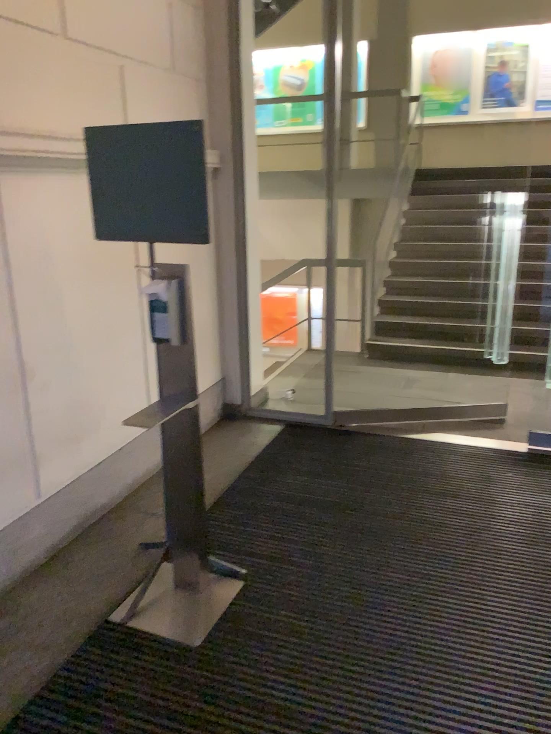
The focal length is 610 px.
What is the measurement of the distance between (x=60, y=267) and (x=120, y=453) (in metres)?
1.07

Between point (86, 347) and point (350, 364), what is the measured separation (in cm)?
230

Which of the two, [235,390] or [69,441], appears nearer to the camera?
[69,441]

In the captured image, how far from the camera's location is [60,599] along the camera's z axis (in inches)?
96.7

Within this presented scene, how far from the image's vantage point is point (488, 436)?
13.3 feet

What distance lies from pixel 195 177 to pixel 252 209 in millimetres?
2181

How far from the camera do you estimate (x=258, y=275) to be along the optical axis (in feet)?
14.8

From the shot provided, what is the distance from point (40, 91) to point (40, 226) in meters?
0.53

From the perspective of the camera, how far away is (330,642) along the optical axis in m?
2.21

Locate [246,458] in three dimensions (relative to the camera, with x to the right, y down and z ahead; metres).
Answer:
(-0.17, 0.61, 3.72)

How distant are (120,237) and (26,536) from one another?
1.33m

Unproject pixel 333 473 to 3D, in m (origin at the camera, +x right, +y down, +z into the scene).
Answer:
(0.34, 0.66, 3.54)

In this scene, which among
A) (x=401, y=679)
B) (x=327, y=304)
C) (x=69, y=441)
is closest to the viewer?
(x=401, y=679)

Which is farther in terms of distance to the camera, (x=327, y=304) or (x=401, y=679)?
(x=327, y=304)

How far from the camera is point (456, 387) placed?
4.33 meters

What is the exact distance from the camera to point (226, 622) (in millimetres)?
2328

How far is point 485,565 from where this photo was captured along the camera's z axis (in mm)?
2645

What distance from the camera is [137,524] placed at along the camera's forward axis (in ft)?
9.76

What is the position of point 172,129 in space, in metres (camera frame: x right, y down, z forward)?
(-0.36, -0.81, 2.15)

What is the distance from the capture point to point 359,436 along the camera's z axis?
13.3 feet

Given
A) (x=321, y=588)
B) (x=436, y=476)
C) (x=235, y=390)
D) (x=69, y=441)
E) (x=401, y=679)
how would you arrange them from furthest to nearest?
(x=235, y=390) > (x=436, y=476) > (x=69, y=441) > (x=321, y=588) > (x=401, y=679)

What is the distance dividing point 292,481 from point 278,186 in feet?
6.64

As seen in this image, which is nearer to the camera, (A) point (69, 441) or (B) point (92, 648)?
(B) point (92, 648)
